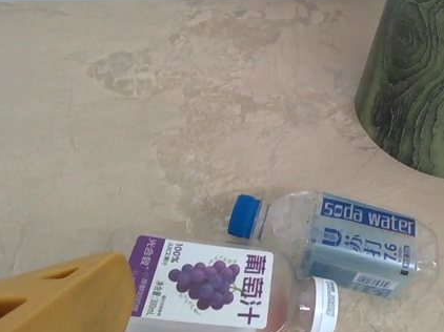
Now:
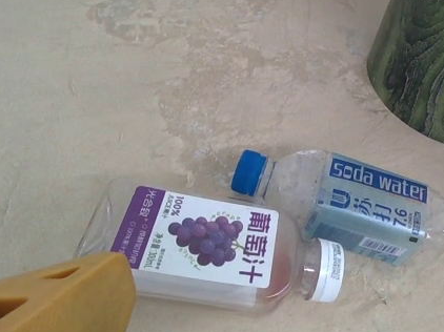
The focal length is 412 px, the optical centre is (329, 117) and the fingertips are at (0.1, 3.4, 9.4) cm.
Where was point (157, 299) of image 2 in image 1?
out of view
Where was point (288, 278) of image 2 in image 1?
[285, 318]
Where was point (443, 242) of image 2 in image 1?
[433, 273]
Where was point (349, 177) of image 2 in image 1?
[340, 215]
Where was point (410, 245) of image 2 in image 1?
[402, 278]
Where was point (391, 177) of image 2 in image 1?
[380, 212]
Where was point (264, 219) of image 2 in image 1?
[260, 260]
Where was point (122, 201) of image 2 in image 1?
[124, 251]
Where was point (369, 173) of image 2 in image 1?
[359, 211]
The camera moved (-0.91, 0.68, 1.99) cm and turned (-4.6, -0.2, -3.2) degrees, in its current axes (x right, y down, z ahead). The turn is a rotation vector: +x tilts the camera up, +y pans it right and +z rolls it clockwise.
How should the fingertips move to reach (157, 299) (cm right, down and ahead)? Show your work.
In image 1: out of view, so can't triangulate
Depth by eye ≈ 25.7 cm
Right of the camera ≈ -10.9 cm
Down from the camera ≈ 11.5 cm
From the fingertips = (right, down, depth) - fingertips = (-10.9, 11.5, 25.7) - (0.1, 3.4, 9.4) = (-11.0, 8.1, 16.3) cm
Would closing now pinch that exact spot? no
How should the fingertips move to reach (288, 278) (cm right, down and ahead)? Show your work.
In image 1: (285, 318)
Lens distortion: small, but the point shifts too little to triangulate reliably
Depth by eye ≈ 24.9 cm
Right of the camera ≈ -2.5 cm
Down from the camera ≈ 9.9 cm
From the fingertips = (right, down, depth) - fingertips = (-2.5, 9.9, 24.9) - (0.1, 3.4, 9.4) = (-2.6, 6.5, 15.5) cm
Would closing now pinch that exact spot? no
